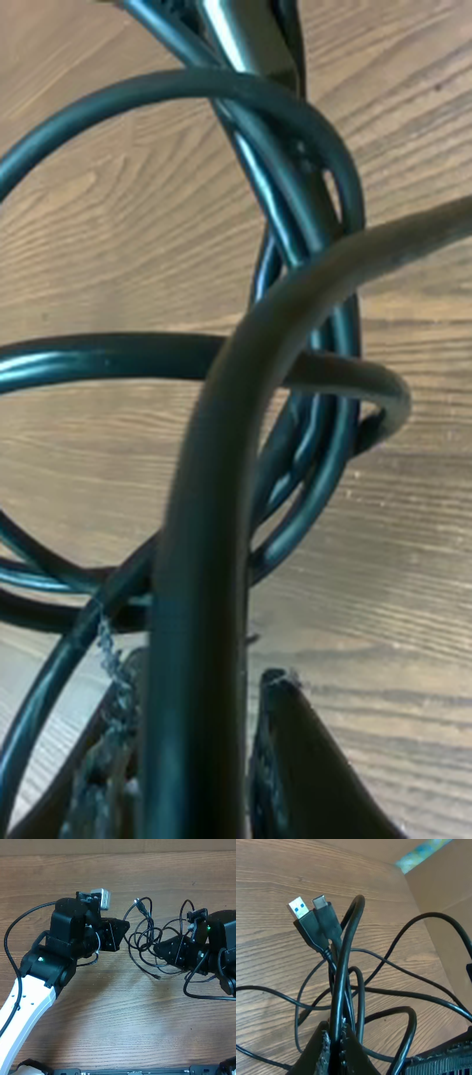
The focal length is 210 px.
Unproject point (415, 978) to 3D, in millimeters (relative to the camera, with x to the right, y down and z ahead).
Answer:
(192, 69, 682)

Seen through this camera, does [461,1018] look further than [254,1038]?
Yes

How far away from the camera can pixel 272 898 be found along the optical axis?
1.326 ft

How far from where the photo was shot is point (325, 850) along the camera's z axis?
1.900 ft

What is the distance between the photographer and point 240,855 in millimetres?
385

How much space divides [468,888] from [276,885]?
0.661m

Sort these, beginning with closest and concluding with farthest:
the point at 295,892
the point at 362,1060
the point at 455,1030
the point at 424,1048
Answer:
the point at 362,1060 < the point at 295,892 < the point at 424,1048 < the point at 455,1030

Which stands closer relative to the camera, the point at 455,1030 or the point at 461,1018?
the point at 455,1030

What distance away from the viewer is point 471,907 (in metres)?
0.772

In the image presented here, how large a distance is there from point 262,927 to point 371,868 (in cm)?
49.1

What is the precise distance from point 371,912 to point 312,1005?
1.163 feet

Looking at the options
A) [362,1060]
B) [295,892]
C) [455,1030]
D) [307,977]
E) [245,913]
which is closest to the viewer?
[362,1060]

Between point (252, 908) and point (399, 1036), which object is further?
point (399, 1036)

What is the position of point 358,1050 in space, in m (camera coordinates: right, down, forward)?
(0.001, 0.030, 0.068)

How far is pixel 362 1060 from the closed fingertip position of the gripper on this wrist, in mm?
35

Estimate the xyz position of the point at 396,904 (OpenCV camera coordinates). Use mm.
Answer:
(150, -187, 770)

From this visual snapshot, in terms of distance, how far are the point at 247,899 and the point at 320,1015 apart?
0.818 feet

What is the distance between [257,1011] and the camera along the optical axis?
12.38 inches

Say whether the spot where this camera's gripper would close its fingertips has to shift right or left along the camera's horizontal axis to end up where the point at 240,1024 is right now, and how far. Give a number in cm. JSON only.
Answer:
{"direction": "left", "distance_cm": 15.4}

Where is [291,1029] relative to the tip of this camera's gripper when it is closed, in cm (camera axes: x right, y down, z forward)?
(-9.5, 8.6, 24.9)

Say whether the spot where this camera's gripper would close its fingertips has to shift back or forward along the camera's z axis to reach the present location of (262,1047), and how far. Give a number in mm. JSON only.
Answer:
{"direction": "forward", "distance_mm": 207}

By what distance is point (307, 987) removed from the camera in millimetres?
391

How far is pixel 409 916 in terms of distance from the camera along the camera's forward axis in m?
0.805

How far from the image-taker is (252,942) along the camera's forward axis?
13.60 inches

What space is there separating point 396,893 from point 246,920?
1.928 feet

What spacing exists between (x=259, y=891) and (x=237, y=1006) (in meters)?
0.218

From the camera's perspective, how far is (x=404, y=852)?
0.815 meters
